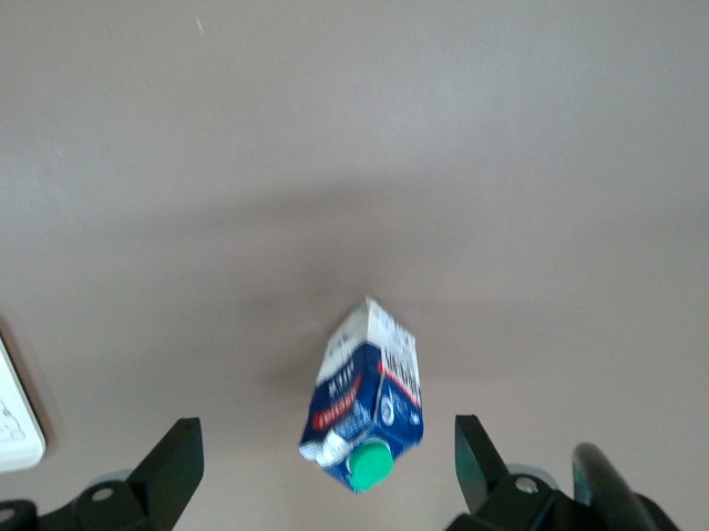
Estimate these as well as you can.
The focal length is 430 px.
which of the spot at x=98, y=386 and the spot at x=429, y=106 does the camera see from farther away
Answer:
The spot at x=98, y=386.
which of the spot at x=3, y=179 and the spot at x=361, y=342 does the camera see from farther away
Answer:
The spot at x=3, y=179.
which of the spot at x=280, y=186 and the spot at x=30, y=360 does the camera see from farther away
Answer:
The spot at x=30, y=360.
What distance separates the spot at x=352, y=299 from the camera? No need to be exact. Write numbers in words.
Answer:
Four hundred eighty-nine millimetres.
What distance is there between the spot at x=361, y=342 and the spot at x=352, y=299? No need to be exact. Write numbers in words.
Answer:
Ninety-six millimetres.
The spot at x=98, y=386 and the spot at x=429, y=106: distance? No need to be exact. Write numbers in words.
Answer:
Five hundred eighteen millimetres.
